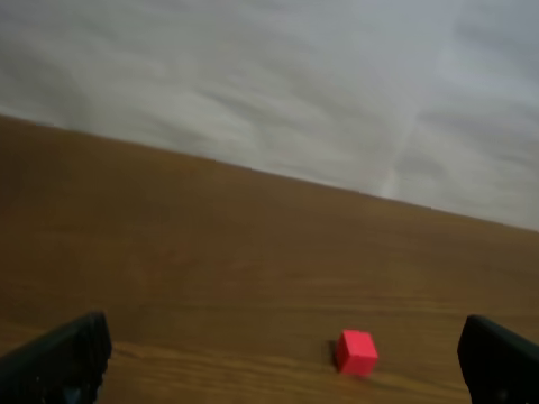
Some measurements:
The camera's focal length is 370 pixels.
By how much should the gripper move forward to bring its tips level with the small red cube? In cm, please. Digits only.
14.8
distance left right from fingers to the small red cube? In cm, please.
right by 5.5
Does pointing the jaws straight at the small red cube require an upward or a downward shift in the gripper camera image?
down
